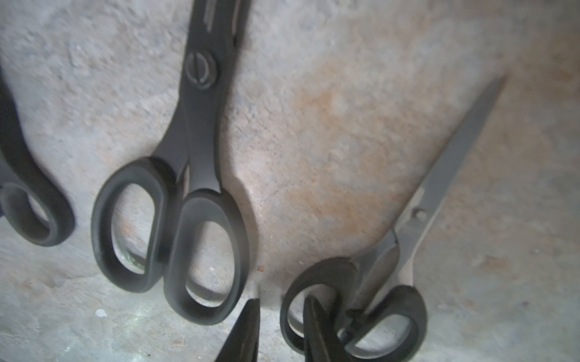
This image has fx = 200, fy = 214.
- camera range to the spot at pixel <74, 291>: 0.132 meters.
- camera range to the spot at pixel <226, 54>: 0.061 meters.
- camera range to the spot at pixel <375, 129>: 0.068 meters.
